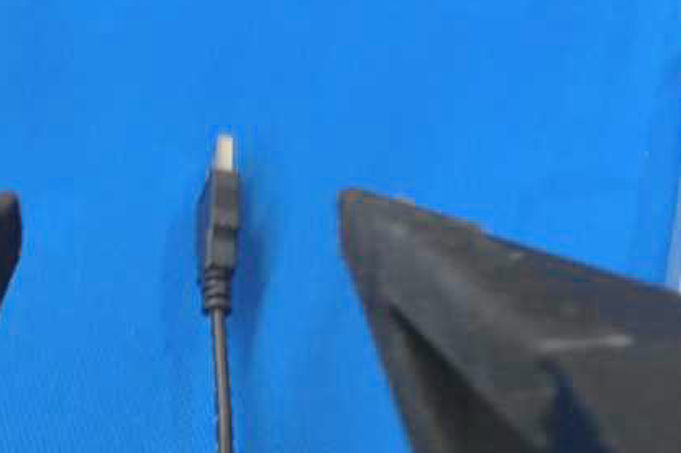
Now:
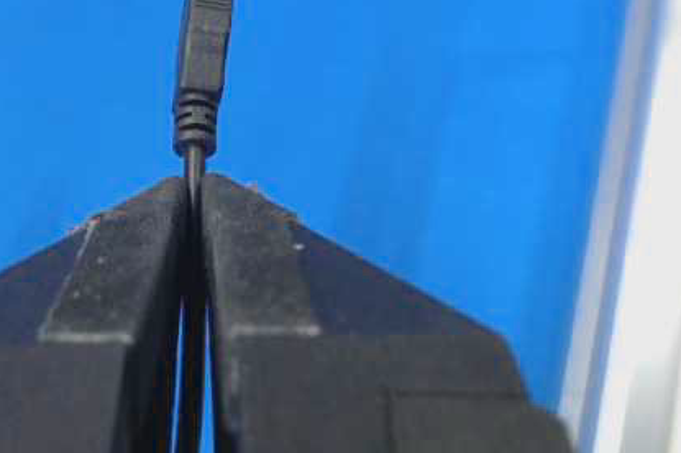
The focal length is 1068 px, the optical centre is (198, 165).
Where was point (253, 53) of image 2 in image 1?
[343, 151]
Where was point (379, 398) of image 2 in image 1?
on the gripper
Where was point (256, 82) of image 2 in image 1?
[345, 177]
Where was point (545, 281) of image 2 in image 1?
hidden
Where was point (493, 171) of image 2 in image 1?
hidden
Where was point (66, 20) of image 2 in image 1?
[176, 105]
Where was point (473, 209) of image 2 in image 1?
hidden
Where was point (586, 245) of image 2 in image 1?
hidden
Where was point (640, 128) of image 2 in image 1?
out of view
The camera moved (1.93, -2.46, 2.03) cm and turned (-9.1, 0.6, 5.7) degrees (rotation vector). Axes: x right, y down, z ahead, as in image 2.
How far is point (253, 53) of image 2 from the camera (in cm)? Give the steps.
Same point in image 1: (343, 151)
Lens distortion: small
With the camera's turn undone = (343, 151) rotated by (9.1, -0.6, -5.7) degrees = (323, -34)
Shift in y = -34 - 53 = -87 px
Pixels from centre = -34 - 165 = -199 px
Depth = (focal length × move down - pixels from centre × move ahead) / shift = (1068 × (-2.46) - (-199) × 2.03) / (-87) = (-2627.28 - (-403.97)) / (-87) = -2223.31 / (-87) = 25.6 cm
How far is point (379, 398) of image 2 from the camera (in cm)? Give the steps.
Same point in image 1: it moves with the camera, so can't triangulate
Estimated depth ≈ 8.3 cm
